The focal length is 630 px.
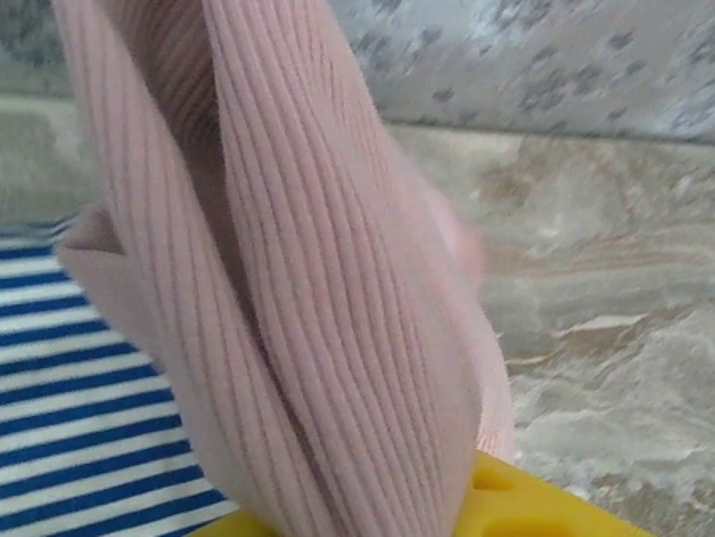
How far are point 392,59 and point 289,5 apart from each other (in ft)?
0.712

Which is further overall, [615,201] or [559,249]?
[615,201]

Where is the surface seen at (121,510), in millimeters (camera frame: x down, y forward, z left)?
(86, 230, 83)

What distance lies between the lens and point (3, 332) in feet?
0.750

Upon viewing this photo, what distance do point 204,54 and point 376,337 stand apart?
3.5cm

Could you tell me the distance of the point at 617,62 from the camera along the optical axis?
0.950ft

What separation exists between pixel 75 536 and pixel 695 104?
0.368m

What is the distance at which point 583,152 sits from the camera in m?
0.353

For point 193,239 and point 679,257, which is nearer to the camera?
point 193,239

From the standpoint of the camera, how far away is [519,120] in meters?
0.341

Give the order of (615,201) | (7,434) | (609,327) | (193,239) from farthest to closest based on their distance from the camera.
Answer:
(615,201) → (609,327) → (7,434) → (193,239)

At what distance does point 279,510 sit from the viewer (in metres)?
0.059

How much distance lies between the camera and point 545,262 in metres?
0.325

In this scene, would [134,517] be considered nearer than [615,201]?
Yes

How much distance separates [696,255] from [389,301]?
36.9cm

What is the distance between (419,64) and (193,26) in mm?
221

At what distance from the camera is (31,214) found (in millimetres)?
244

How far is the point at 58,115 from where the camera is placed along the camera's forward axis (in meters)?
0.256

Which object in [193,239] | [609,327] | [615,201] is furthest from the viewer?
[615,201]

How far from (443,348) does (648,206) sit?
1.127 feet

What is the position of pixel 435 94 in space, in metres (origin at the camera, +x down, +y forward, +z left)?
(-0.085, 0.302, -0.038)

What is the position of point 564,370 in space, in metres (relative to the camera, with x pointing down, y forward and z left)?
(0.052, 0.313, -0.106)

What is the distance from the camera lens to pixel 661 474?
0.319m
